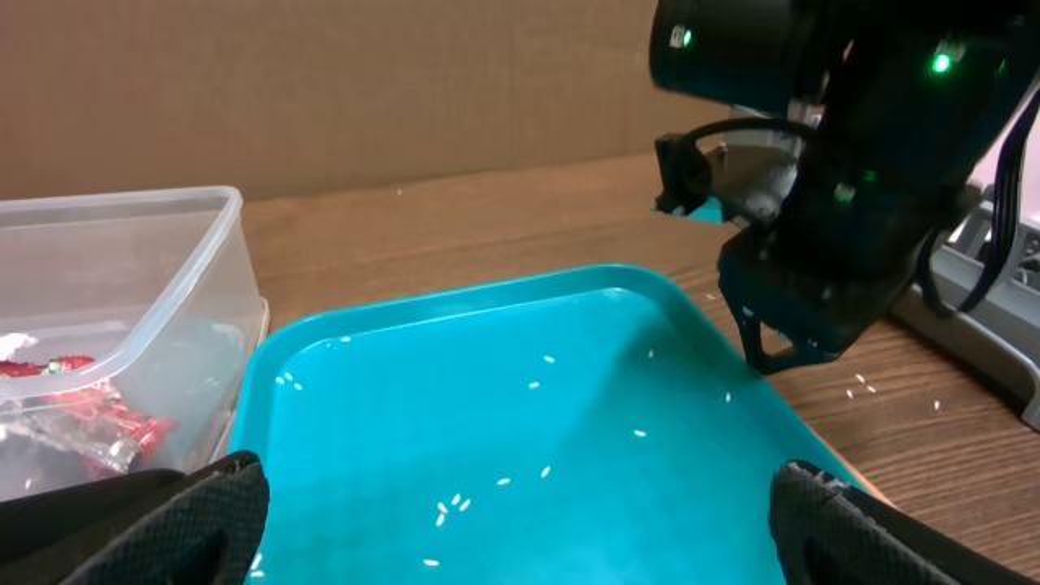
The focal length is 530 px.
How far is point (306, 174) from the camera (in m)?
0.564
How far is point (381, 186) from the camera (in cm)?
58.7
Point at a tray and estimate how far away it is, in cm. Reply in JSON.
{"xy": [550, 395], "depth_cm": 32.3}
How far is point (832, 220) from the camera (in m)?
0.217
